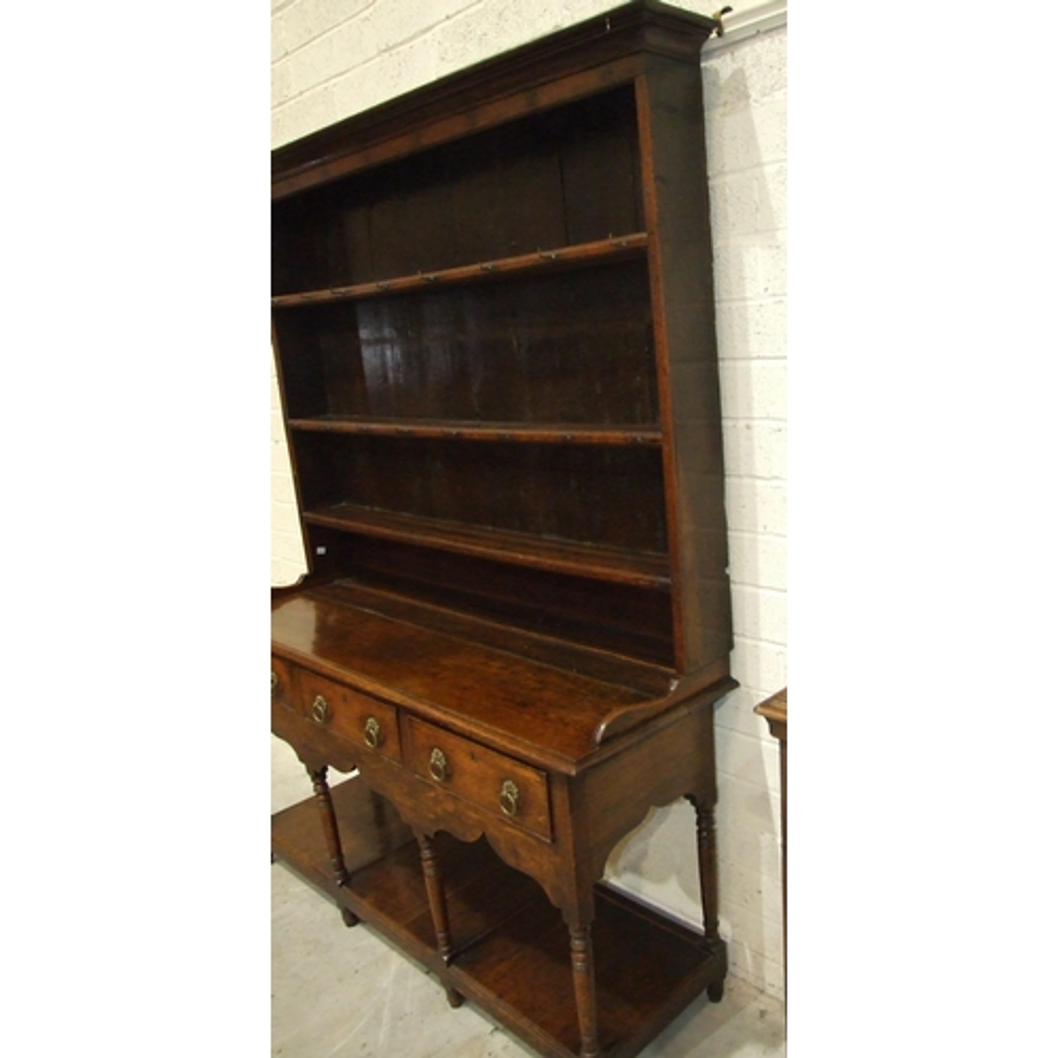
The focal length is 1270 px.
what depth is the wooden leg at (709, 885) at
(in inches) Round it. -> Around 136 inches.
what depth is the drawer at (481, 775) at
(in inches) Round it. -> Around 123 inches.
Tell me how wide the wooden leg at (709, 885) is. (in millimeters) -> Maybe 46 millimeters.
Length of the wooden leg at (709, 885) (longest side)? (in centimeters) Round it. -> About 54 centimeters, I think.
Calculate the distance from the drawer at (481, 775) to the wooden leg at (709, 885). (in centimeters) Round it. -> Looks like 78 centimeters.
